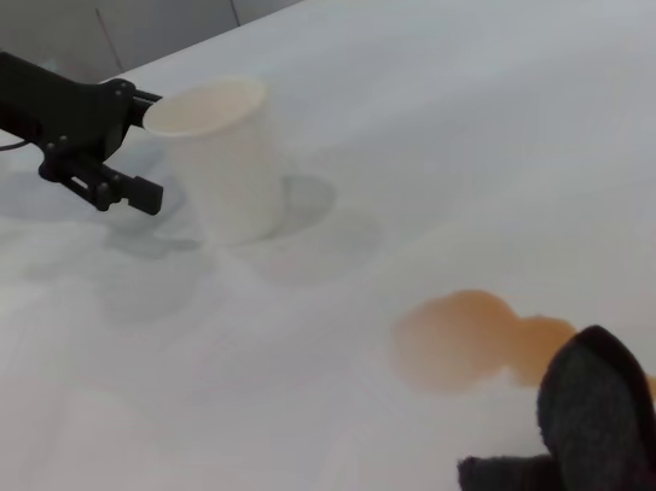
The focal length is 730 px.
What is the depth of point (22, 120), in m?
0.46
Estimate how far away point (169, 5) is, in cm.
179.9
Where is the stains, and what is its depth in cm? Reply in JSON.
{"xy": [469, 337], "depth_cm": 33.0}
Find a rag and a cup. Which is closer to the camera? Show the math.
Rag: at (597, 411), depth ≈ 23.3 cm
Cup: at (227, 158), depth ≈ 40.2 cm
Comparison: 23.3 < 40.2
Closer: rag
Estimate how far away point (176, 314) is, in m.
0.40
